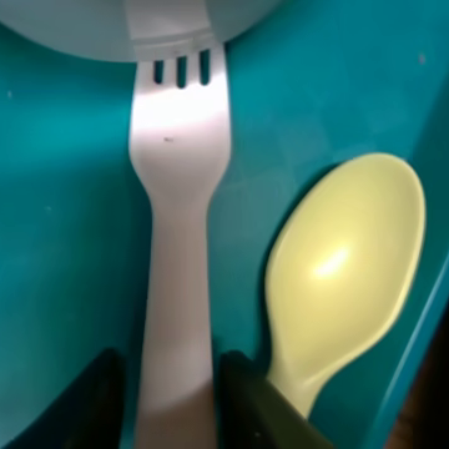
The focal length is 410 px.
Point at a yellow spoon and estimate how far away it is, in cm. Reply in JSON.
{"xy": [346, 248], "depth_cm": 9.9}
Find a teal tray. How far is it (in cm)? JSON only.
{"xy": [402, 76], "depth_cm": 11.4}
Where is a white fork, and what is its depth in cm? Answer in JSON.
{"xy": [180, 135], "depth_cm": 10.1}
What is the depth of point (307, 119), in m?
0.112
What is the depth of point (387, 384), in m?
0.097
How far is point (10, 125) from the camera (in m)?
0.107
